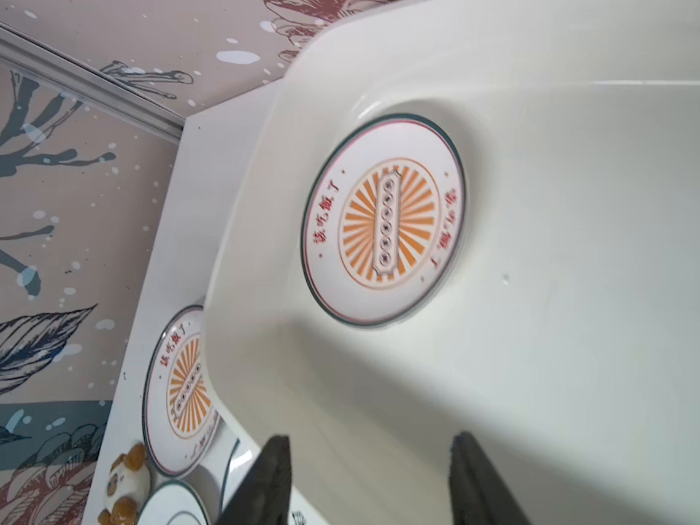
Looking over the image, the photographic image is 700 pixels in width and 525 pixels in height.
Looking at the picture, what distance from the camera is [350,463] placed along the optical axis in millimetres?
309

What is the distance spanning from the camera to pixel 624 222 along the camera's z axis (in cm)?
24.7

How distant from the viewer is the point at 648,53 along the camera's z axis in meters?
0.230

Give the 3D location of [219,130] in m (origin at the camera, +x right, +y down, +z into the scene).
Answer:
(-0.200, -0.194, 0.637)

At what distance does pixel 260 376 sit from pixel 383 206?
0.579ft

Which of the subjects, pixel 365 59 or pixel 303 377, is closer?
pixel 365 59

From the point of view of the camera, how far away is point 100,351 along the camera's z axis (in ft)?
2.368

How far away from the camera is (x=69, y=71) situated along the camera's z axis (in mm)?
639

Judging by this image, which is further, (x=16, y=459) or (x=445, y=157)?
(x=16, y=459)

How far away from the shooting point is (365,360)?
363 mm

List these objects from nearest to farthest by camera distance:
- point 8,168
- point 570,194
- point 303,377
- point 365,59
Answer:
point 570,194 < point 365,59 < point 303,377 < point 8,168

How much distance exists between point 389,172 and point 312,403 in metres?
0.200

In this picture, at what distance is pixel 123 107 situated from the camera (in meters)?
0.705

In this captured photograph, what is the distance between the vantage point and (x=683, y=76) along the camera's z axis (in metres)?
0.230

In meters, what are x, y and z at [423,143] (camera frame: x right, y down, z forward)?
(0.064, -0.096, 0.343)

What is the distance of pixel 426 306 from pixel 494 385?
75 millimetres

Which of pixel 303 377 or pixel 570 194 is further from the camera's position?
pixel 303 377

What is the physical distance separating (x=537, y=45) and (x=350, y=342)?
0.267 m

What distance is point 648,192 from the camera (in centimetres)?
24.0

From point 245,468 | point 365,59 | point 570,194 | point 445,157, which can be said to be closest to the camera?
point 570,194

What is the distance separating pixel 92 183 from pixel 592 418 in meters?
0.755

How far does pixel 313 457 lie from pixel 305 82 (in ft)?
0.973

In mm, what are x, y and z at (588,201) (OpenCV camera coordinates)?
(158, -38, 263)
